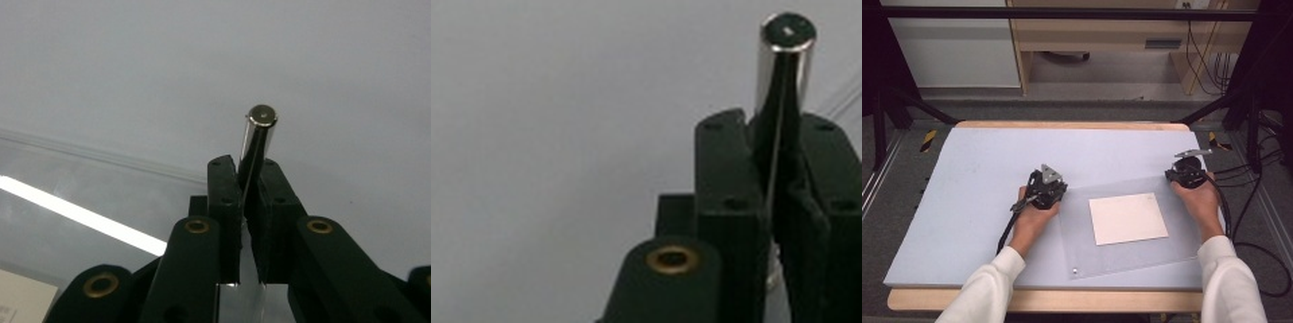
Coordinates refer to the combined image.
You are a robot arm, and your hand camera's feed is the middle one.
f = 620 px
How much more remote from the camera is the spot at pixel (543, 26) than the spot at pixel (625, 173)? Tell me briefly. The spot at pixel (543, 26) sits 28 millimetres further back.
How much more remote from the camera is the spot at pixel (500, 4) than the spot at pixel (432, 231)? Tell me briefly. The spot at pixel (500, 4) sits 36 millimetres further back.
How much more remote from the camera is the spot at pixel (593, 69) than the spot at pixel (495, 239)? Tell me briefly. The spot at pixel (593, 69) sits 23 millimetres further back.
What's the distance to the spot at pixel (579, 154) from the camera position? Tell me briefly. The camera is 143 millimetres from the spot at pixel (579, 154).
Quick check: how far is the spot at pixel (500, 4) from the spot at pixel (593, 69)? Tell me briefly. Approximately 38 millimetres.
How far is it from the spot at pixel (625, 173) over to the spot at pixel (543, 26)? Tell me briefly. About 53 millimetres, straight-line.
